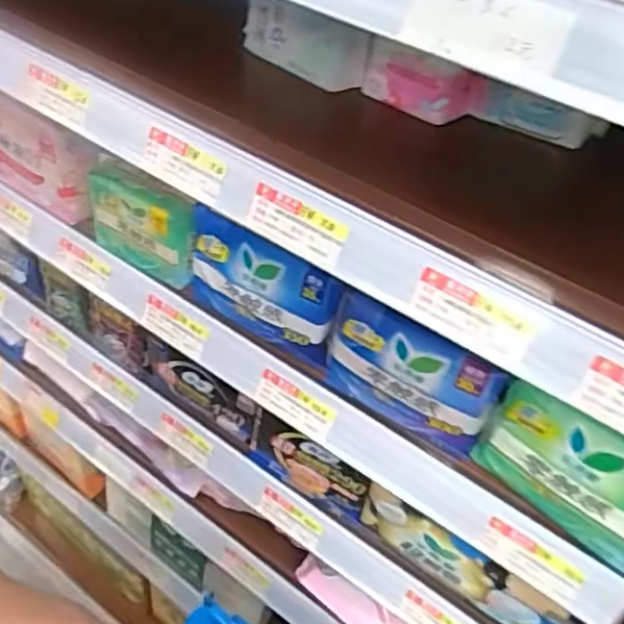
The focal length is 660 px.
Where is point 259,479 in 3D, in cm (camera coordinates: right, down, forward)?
(-5.6, 15.5, 65.8)

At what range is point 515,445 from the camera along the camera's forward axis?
44.5cm

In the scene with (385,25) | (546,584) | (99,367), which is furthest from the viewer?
(99,367)

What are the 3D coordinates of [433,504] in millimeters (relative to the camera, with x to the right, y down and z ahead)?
(81, 130, 497)

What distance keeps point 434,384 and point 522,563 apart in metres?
0.138

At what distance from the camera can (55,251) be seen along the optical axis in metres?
0.588

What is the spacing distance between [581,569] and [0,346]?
791 millimetres

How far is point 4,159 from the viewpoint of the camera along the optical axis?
0.582 metres

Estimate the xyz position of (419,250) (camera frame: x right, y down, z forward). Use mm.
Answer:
(55, -36, 363)

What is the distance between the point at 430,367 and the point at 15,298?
0.533 metres

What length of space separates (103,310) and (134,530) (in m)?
0.512

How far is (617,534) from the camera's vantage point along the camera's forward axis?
0.439m

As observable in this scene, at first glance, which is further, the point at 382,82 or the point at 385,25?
the point at 382,82

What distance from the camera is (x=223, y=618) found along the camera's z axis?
706mm

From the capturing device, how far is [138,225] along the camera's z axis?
1.722 feet

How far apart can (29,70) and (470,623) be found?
567mm

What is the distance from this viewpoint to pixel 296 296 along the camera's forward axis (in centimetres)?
47.0

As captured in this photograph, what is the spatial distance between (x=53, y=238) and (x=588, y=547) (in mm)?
482

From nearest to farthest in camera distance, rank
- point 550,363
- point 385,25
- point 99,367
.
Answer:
point 385,25
point 550,363
point 99,367

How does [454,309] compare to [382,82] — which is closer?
[454,309]

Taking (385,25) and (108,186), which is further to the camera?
(108,186)

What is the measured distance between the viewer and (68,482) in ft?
3.599

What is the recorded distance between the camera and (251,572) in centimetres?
81.5
